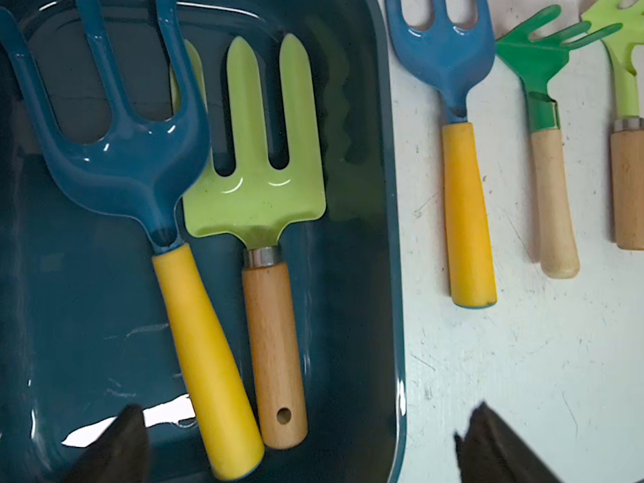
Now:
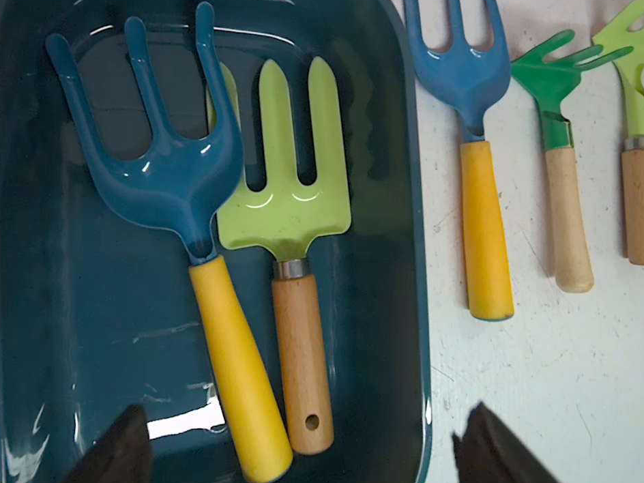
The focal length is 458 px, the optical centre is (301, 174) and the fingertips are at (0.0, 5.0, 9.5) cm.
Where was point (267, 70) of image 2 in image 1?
[236, 48]
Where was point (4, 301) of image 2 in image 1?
out of view
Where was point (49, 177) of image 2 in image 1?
out of view
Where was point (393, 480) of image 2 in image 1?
[367, 473]
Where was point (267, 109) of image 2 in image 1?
[236, 89]
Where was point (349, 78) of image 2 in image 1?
[324, 56]
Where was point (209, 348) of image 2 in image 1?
[175, 340]
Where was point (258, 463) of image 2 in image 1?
[227, 459]
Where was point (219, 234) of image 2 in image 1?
[185, 221]
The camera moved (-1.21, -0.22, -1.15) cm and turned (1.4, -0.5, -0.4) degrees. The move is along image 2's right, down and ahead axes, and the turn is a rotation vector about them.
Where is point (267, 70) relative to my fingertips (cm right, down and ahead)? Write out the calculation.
Match in image 1: (236, 48)
Lens distortion: small
Corrected for the turn = (236, 48) rotated by (-1.4, 0.5, 0.4) degrees = (241, 60)
Disparity in x = 241 - 267 = -26 px
Pixels from centre = 241 - 301 = -60 px
Depth = (focal length * move right - pixels from centre * move ahead) / disparity = (458 * (-1.21) - (-60) * (-1.15)) / (-26) = (-554.18 - 69) / (-26) = -623.18 / (-26) = 24.0 cm
Right of the camera: about -1.8 cm
Down from the camera: about -5.1 cm
Offset = (right, down, depth) - fingertips = (-1.8, -5.1, 24.0) - (0.0, 5.0, 9.5) = (-1.8, -10.1, 14.5) cm
Between the fingers? no
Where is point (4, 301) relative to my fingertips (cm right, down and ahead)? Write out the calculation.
Match in image 1: out of view, so can't triangulate
Depth by eye: about 14.8 cm
Right of the camera: about -9.6 cm
Down from the camera: about 3.9 cm
Offset = (right, down, depth) - fingertips = (-9.6, 3.9, 14.8) - (0.0, 5.0, 9.5) = (-9.6, -1.1, 5.3) cm
Between the fingers? no
